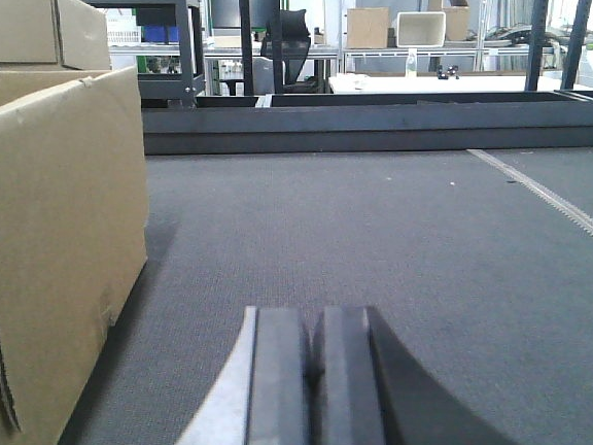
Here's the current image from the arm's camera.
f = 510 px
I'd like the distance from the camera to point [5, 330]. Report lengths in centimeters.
23.0
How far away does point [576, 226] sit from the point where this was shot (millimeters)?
598
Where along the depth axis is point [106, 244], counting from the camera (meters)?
0.384
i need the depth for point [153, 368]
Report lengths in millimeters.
366
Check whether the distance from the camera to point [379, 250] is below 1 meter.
yes
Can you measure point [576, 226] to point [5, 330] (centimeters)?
58.9
